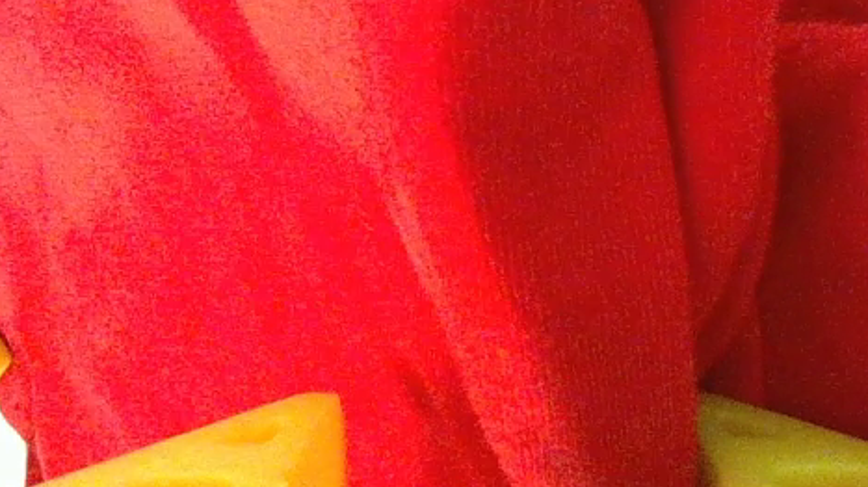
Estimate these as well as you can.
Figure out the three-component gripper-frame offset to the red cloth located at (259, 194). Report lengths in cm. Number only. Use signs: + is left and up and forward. +4.1, +1.1, +4.1
